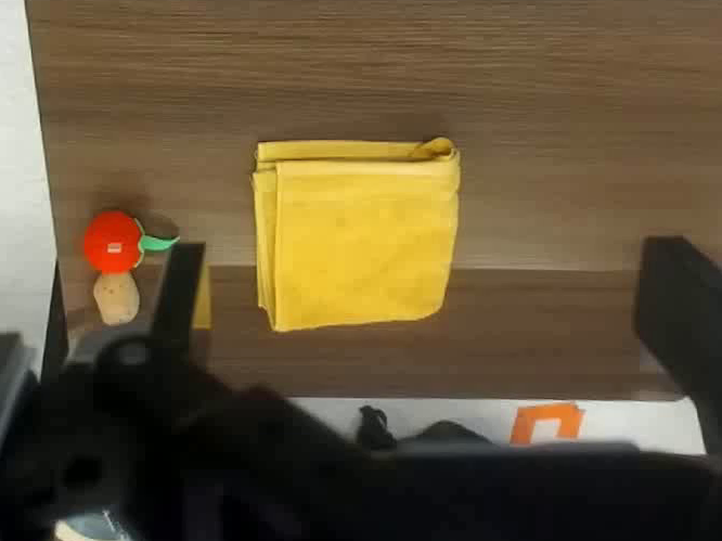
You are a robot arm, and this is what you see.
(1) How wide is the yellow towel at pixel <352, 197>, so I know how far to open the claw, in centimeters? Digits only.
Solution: 17.6
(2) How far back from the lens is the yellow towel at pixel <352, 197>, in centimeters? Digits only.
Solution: 68.8
